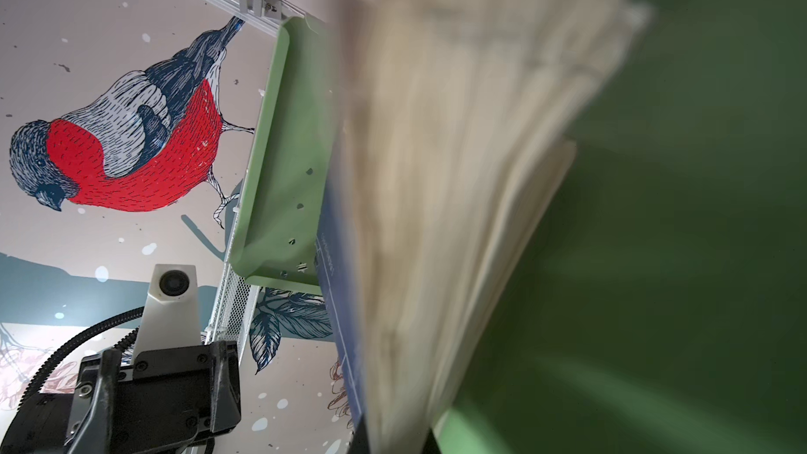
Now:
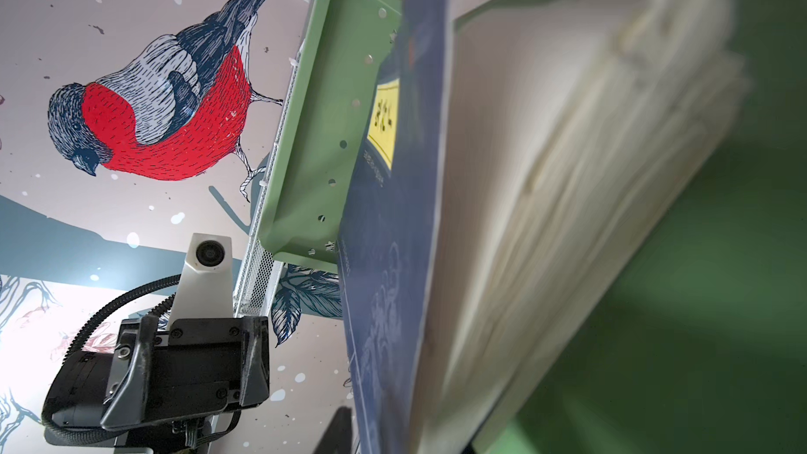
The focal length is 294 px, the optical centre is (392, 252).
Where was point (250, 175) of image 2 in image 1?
[224, 202]
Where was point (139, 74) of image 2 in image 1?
[107, 109]
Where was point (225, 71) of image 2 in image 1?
[195, 103]
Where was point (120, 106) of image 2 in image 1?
[87, 141]
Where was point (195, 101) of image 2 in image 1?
[165, 133]
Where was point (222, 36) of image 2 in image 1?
[191, 70]
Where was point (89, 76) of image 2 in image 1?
[54, 113]
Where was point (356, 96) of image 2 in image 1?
[319, 126]
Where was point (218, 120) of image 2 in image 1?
[189, 150]
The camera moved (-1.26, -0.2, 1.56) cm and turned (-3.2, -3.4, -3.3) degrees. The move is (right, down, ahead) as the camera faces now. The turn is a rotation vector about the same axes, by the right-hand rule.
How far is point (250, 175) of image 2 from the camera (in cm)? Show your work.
In image 1: (224, 202)
Lens distortion: small
Without the rotation = (224, 202) rotated by (3.2, 3.4, 3.3) degrees = (248, 178)
Disparity in y = 178 - 175 = 3 px, too small to triangulate
Depth by eye ≈ 53.1 cm
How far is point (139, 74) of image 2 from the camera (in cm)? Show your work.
In image 1: (107, 109)
Lens distortion: small, but non-square pixels can throw off triangulation
Depth by eye ≈ 43.8 cm
